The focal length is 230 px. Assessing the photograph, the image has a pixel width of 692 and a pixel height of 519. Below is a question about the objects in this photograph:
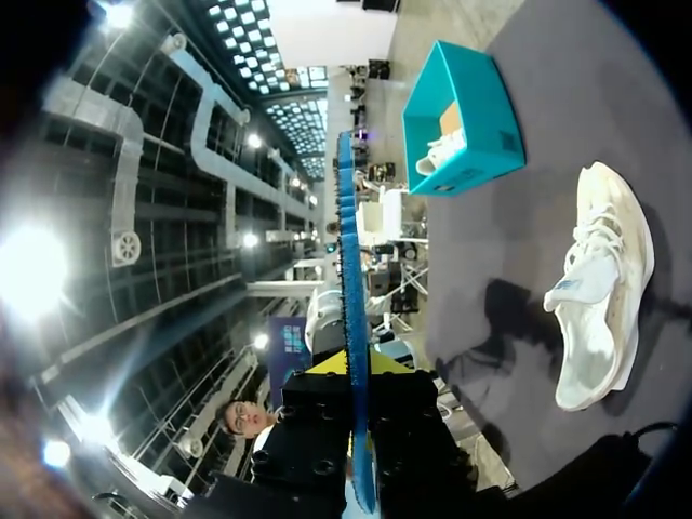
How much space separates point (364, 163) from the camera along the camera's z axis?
20.784ft

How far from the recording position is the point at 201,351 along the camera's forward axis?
4430mm

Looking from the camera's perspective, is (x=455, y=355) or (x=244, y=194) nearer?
(x=455, y=355)

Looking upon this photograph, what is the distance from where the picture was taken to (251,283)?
6549mm

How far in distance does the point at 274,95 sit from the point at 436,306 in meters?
7.799

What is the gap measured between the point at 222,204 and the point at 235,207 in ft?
1.824

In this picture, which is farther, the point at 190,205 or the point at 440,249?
the point at 190,205

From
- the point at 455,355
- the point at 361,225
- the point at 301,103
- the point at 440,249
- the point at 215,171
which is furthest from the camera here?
the point at 301,103

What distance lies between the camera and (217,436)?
3.667m

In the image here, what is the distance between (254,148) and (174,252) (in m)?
4.347

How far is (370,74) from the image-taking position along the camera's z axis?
407.7 cm

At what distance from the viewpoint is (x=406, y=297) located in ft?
11.047

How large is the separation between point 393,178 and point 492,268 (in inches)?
180.01

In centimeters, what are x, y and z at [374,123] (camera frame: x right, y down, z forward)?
(37.4, -389.0, 537.4)

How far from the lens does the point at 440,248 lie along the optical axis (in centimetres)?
78.3

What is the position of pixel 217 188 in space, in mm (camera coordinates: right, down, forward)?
(-3812, -2055, 4958)

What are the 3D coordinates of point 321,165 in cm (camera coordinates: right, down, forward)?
(-127.6, -324.2, 683.3)

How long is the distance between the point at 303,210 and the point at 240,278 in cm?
296.7

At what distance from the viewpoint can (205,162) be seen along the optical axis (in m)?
4.305

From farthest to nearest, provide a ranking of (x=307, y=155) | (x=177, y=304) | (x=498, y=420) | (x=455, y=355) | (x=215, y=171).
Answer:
(x=307, y=155) → (x=215, y=171) → (x=177, y=304) → (x=455, y=355) → (x=498, y=420)

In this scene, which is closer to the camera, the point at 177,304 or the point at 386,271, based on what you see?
the point at 386,271

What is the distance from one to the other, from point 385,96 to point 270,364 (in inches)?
232.62

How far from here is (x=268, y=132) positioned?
638.3 cm
